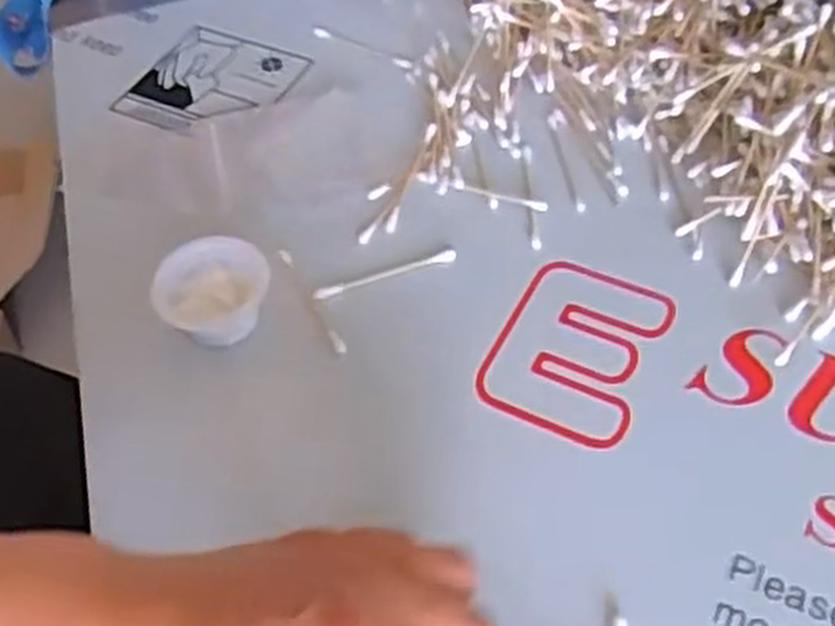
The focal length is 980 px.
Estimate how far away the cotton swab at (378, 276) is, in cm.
48.6
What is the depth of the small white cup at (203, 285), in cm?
47.3
